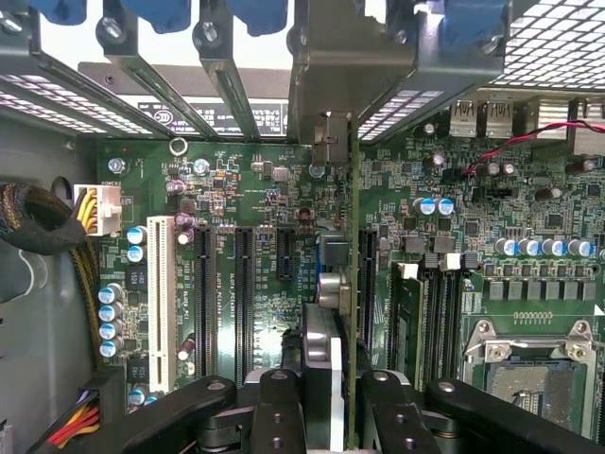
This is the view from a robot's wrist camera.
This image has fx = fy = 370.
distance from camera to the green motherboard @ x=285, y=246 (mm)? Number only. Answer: 183
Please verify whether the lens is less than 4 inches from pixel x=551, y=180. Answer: No.
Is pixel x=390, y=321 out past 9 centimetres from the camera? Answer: Yes.
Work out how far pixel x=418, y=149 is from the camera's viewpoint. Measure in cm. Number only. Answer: 19.2
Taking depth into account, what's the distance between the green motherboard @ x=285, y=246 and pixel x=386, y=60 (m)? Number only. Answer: 0.114
